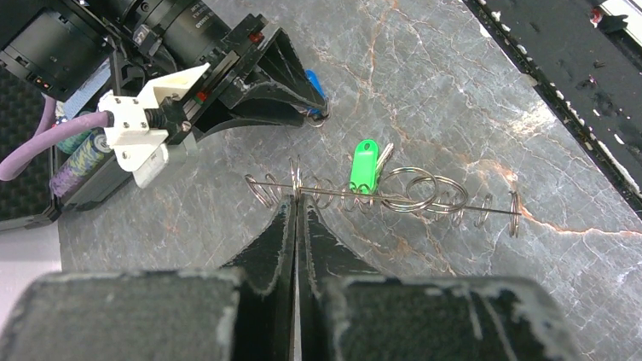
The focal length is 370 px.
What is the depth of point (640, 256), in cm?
20.5
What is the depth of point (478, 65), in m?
0.27
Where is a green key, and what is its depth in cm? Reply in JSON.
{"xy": [364, 165], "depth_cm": 30.8}
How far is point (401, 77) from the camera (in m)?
0.31
